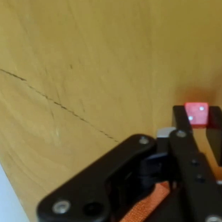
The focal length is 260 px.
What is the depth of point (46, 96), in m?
0.190
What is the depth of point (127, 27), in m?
0.154
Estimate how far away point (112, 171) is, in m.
0.098
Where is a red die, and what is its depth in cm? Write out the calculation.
Position in the image: (197, 114)
Endpoints: (196, 102), (196, 128)
Size in the image = 128 - 102 = 26 px
Physical size ≈ 1.7 cm
Depth = focal length × physical size / size in the image = 260 × 1.7 / 26 = 17.0 cm
